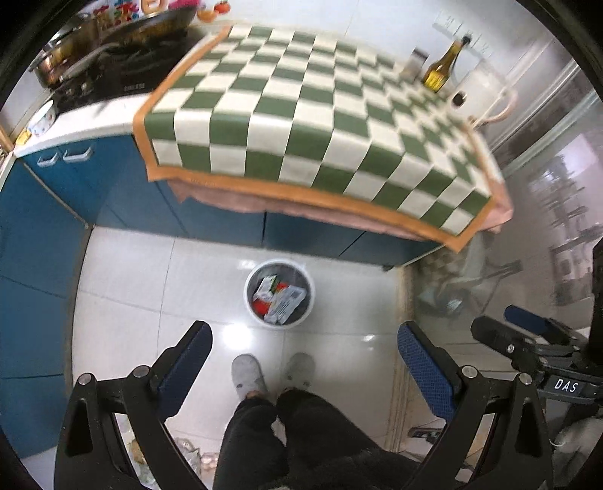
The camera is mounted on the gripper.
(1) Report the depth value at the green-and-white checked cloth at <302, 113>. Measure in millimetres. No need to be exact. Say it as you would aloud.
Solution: Three hundred eighty-five millimetres
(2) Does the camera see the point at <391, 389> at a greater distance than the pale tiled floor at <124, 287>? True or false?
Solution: True
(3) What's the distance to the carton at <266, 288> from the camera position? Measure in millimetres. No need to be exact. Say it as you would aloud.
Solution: Nine hundred thirty-three millimetres
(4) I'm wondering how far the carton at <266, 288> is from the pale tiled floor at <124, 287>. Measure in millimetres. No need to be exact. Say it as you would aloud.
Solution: Seven hundred forty-seven millimetres
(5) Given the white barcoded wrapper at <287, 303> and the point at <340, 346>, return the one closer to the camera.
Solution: The white barcoded wrapper at <287, 303>
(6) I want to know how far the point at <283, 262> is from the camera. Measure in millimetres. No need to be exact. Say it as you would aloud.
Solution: Eight hundred seventy-five millimetres
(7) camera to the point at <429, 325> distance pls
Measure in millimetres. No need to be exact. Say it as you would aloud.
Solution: One thousand fifty-two millimetres
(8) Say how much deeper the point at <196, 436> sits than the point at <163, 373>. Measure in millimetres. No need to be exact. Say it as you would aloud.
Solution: Six hundred eighty-three millimetres
